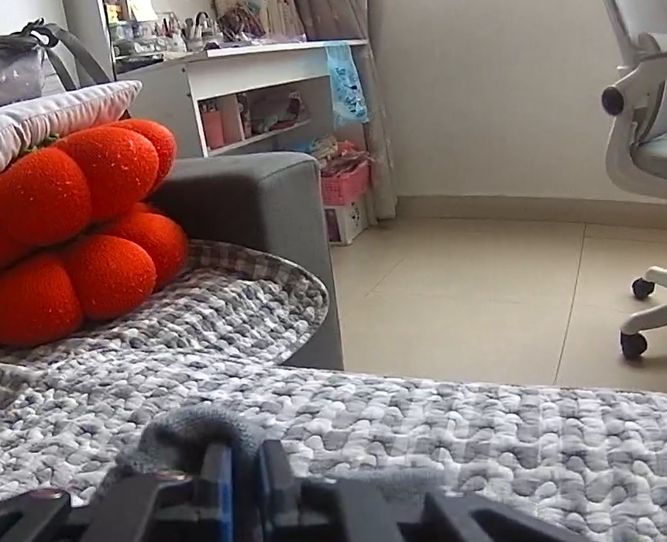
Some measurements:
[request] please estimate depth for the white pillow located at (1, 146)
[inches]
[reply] About 25.5 in from the camera.
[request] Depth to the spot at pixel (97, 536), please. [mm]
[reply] Looks like 69 mm.
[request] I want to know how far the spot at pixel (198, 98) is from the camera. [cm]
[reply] Estimated at 135.3 cm.
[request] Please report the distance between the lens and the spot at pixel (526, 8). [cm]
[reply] It's roughly 188.0 cm from the lens.
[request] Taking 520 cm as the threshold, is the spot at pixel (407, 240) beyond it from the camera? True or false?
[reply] False.
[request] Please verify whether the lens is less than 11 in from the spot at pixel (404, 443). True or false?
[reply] False.
